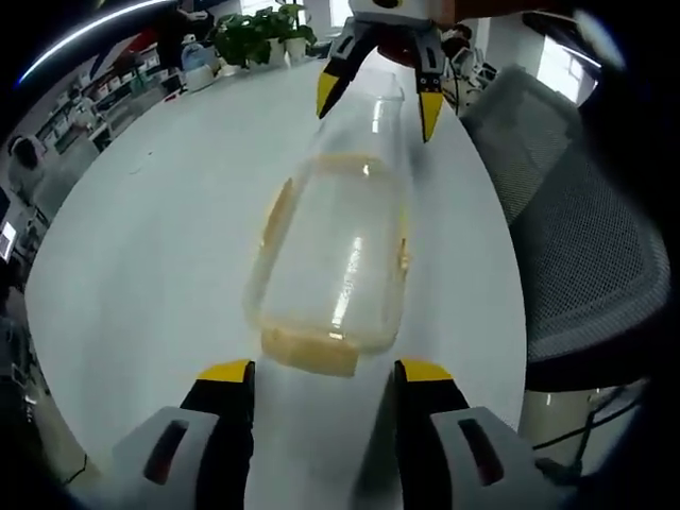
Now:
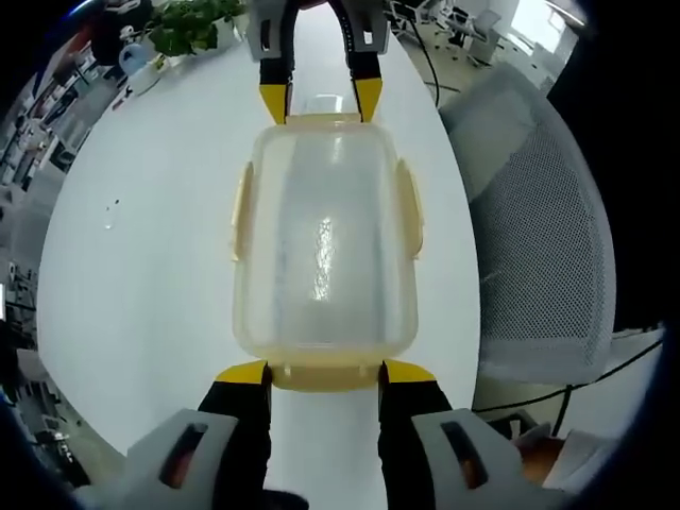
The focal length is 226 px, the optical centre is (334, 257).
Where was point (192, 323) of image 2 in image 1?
[177, 238]
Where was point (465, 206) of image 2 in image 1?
[487, 177]
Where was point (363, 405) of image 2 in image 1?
[364, 372]
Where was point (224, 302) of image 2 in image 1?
[219, 218]
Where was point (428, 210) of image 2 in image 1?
[449, 171]
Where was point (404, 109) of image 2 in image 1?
hidden
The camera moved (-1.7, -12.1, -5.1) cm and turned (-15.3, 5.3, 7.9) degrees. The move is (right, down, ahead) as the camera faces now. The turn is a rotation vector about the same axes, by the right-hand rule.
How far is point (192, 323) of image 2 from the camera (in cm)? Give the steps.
Same point in image 1: (177, 238)
Lens distortion: too large to triangulate
Depth by eye ≈ 21.9 cm
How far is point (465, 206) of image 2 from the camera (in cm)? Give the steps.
Same point in image 1: (487, 177)
Lens distortion: too large to triangulate
Depth by eye ≈ 26.0 cm
